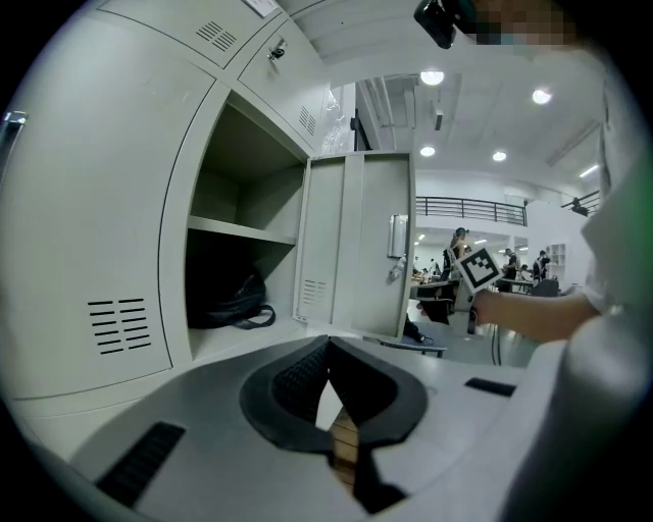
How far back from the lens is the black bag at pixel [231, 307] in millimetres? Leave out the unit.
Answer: 294
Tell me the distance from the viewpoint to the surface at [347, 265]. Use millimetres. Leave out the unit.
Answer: 367
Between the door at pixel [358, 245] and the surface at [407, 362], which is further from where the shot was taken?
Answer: door at pixel [358, 245]
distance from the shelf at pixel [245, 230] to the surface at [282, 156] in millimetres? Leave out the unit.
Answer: 251
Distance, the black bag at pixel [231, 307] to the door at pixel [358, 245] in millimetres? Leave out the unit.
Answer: 321
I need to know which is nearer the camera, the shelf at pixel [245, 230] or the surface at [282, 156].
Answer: shelf at pixel [245, 230]
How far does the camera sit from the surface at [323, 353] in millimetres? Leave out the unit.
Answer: 94
